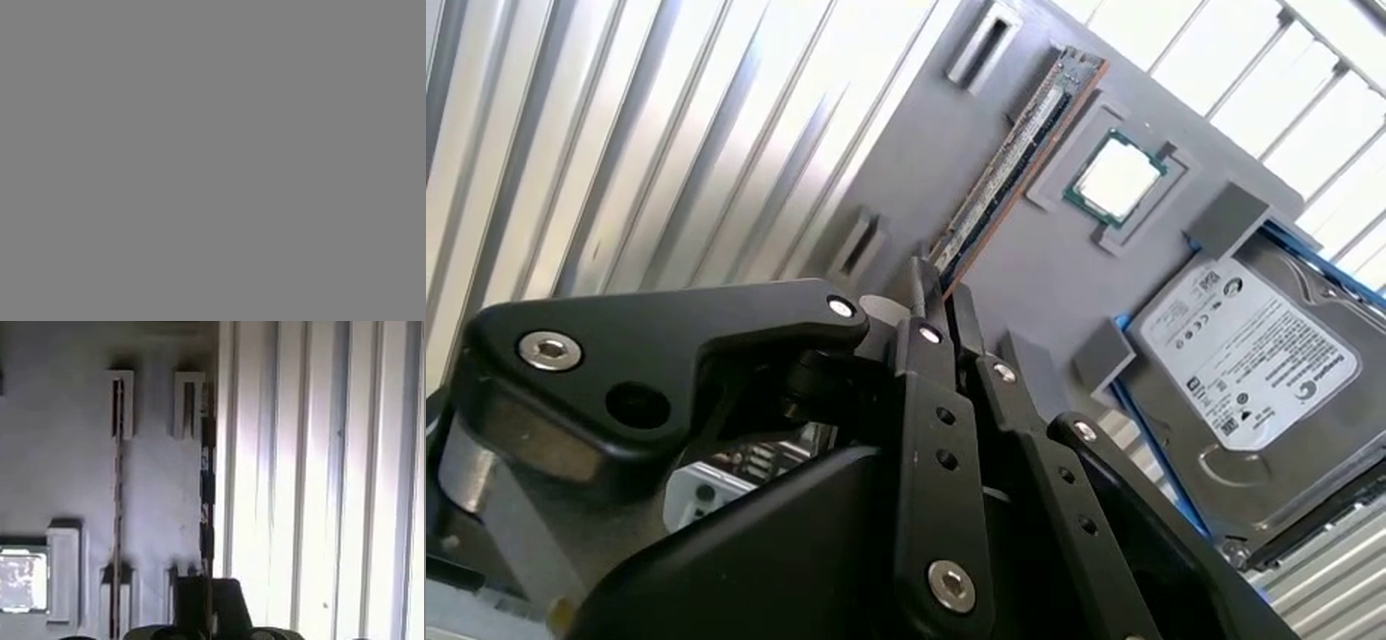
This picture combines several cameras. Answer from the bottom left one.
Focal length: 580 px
**Question:** What is the distance between the camera and the ram at (118, 499)?
**Answer:** Around 31.0 cm

**Question:** What is the distance between the camera and point (284, 520)?
**Answer:** Around 32.9 cm

**Question:** What is the distance between the camera and point (363, 325)?
**Answer:** Around 31.5 cm

